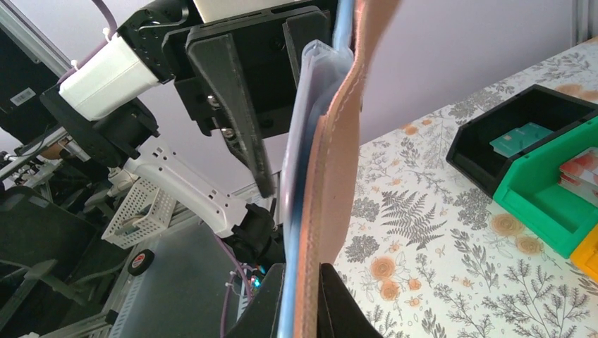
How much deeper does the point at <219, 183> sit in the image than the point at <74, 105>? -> Something like 49.7 cm.
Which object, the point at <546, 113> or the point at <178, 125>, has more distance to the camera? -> The point at <178, 125> is further away.
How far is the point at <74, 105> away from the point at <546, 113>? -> Straight line: 69.5 cm.
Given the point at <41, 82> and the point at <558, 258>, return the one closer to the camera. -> the point at <558, 258>
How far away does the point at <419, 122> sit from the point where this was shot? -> That's 71.2 cm.
